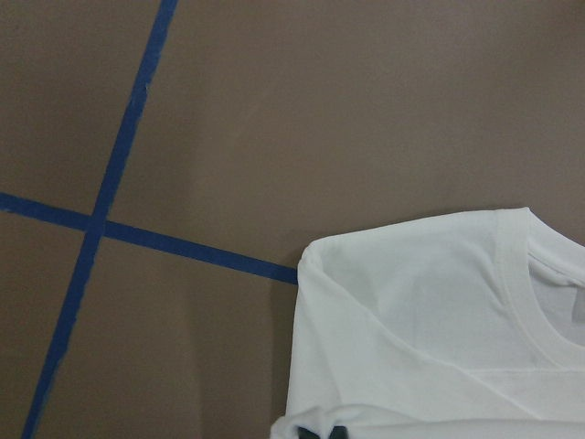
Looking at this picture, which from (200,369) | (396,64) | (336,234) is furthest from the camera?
(396,64)

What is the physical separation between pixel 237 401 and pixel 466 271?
0.177 meters

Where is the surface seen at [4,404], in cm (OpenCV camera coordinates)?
(-16.3, 10.3, 23.8)

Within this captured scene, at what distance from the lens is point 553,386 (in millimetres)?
307

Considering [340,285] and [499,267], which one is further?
[499,267]

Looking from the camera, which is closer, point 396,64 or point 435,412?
point 435,412

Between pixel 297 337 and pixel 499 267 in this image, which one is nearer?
pixel 297 337

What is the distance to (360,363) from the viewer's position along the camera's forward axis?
27.9cm

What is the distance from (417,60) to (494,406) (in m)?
0.254

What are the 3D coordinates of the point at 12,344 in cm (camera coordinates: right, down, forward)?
(-16.0, 7.0, 24.2)

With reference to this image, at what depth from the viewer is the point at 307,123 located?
292 mm

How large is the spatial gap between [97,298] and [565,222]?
1.111ft

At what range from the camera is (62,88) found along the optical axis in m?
0.259

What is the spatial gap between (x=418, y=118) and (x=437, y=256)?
0.331 feet

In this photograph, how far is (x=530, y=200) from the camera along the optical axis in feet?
1.057

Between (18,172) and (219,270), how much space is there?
0.432 ft

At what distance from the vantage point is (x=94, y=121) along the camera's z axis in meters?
0.262

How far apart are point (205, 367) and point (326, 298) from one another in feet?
0.286

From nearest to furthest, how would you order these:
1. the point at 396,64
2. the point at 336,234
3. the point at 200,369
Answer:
the point at 200,369
the point at 336,234
the point at 396,64

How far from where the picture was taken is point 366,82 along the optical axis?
0.996 ft

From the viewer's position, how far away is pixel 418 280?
0.952 ft

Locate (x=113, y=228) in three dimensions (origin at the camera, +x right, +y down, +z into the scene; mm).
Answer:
(-109, 4, 260)

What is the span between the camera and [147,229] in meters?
0.264
